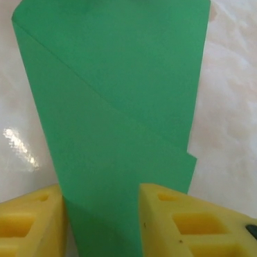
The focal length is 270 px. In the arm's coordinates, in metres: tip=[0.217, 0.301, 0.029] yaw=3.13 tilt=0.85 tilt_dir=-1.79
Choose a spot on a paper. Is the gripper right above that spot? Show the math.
Paper: pixel (113, 77)
Where the gripper would land: (100, 197)
Offset right in the image ≈ 0.007 m
Offset up in the image ≈ 0.051 m
Image right, in the arm's axes = (cos(yaw), sin(yaw)) = (cos(3.13), sin(3.13)) = (-1.000, 0.012)
Image up, in the arm's axes = (-sin(yaw), cos(yaw)) = (-0.012, -1.000)
Move = offset right × image right + offset up × image up = 0.007 × (-1.000, 0.012) + 0.051 × (-0.012, -1.000) = (-0.008, -0.051) m
Goal = tip + move = (0.217, 0.301) + (-0.008, -0.051) = (0.209, 0.250) m
Length of the move = √((-0.008)² + (-0.051)²) = 0.052 m
Lined up (within 0.02 m)? 0.052 ≥ 0.02, so no
